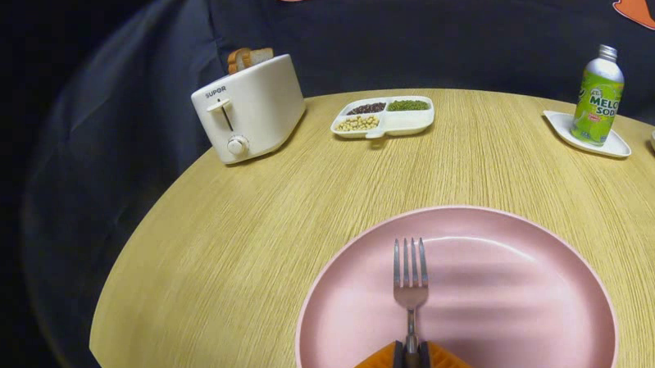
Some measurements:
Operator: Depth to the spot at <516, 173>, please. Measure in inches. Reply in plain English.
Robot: The camera sees the spot at <516, 173> at a depth of 9.9 in.
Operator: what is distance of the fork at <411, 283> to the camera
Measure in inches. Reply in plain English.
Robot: Along the camera's viewing axis, the fork at <411, 283> is 6.6 in out.
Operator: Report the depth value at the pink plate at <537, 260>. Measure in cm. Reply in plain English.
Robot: Seen from the camera, the pink plate at <537, 260> lies at a depth of 14.3 cm.
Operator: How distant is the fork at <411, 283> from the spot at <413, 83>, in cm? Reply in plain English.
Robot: Straight-line distance, the spot at <413, 83> to the fork at <411, 283>: 65.8 cm.
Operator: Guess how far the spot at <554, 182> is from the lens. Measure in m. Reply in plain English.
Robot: The camera sees the spot at <554, 182> at a depth of 0.221 m.
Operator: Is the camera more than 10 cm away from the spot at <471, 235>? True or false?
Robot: true
